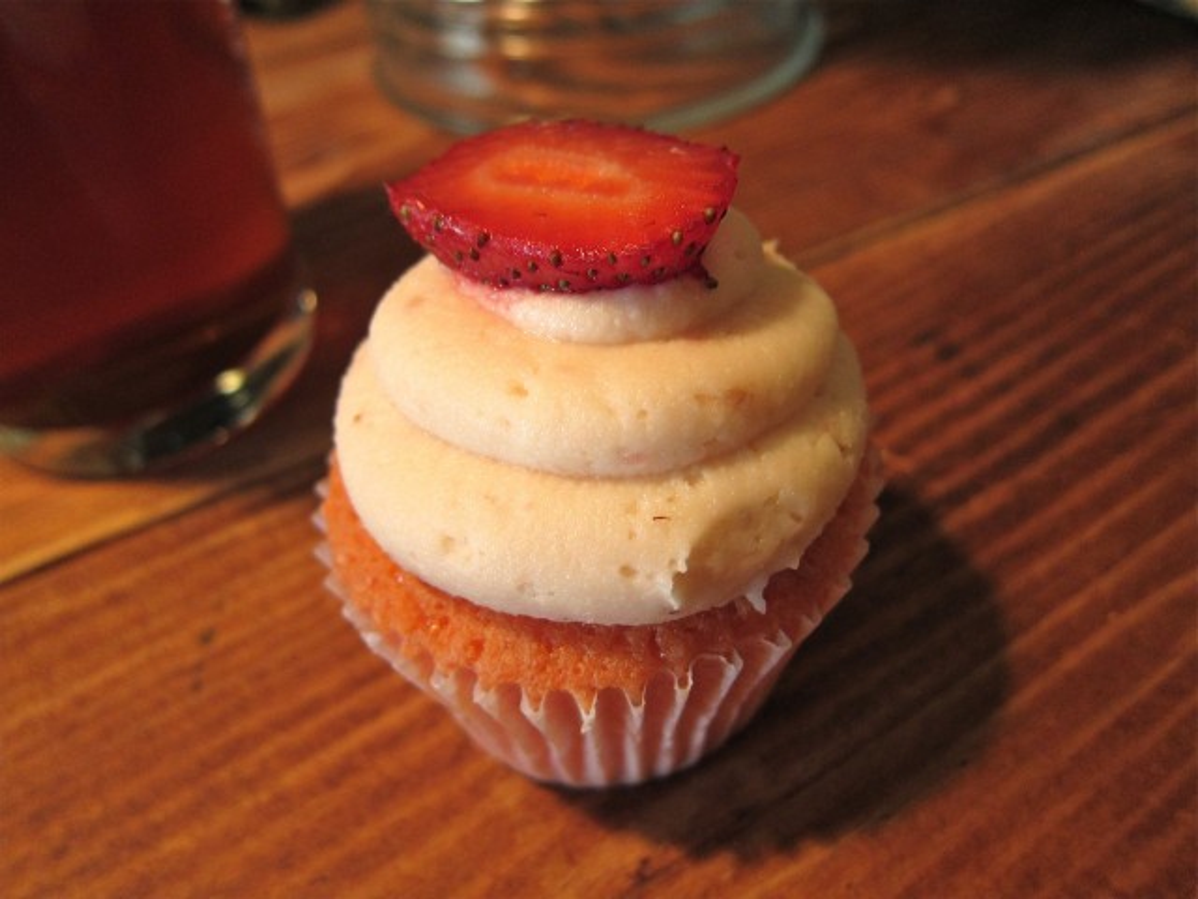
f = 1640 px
How broad is the cupcake?
=> 6.1 centimetres.
Please estimate how far the swirled buttercream frosting at column 605, row 435 lies from the strawberry slice at column 568, row 206.
=> 2.8 centimetres.
Which object is longer along its longest side, the swirled buttercream frosting at column 605, row 435 or the strawberry slice?
=> The swirled buttercream frosting.
